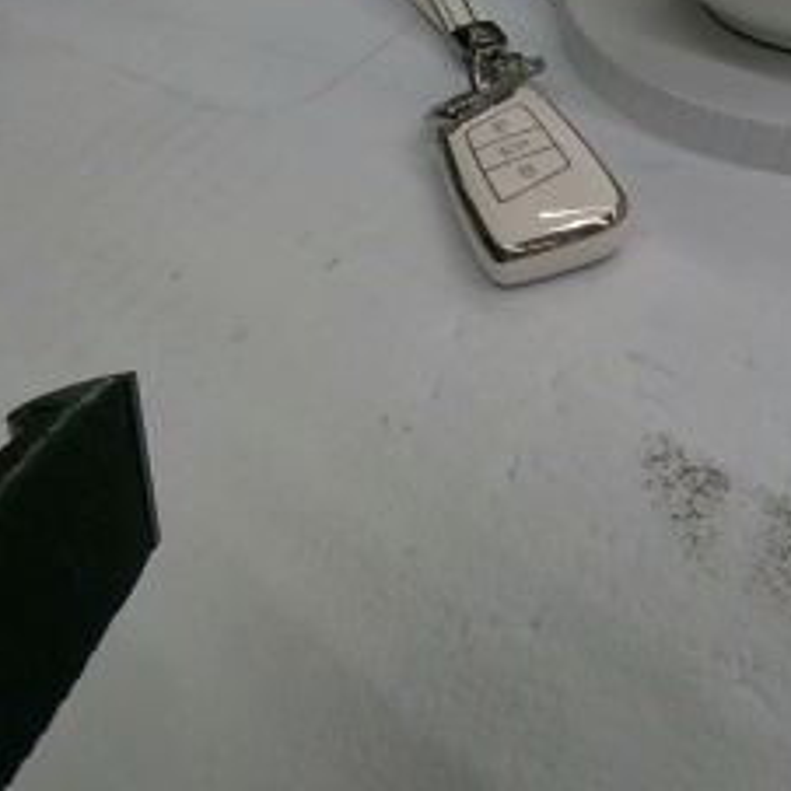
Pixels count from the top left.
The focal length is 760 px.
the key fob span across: 3.9 cm
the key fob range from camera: 19.6 cm
